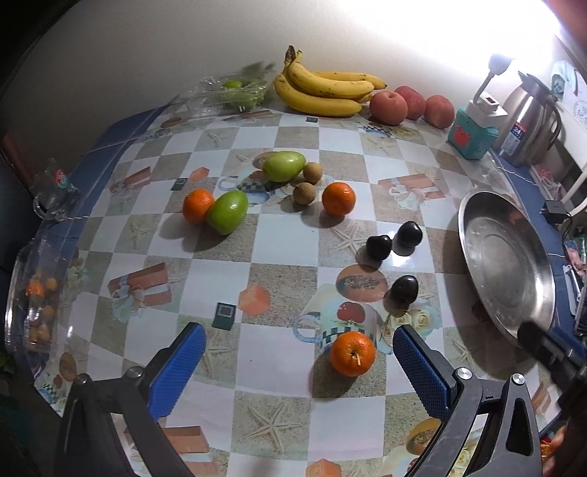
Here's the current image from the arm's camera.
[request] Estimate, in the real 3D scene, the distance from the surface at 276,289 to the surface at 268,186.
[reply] ~13.6 cm
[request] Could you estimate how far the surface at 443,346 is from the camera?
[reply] ~18.4 cm
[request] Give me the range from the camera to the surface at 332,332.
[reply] ~19.5 cm
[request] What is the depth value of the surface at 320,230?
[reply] ~24.4 cm
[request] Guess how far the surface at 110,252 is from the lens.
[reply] ~23.2 cm
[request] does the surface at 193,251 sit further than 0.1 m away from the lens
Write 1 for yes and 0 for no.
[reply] 1
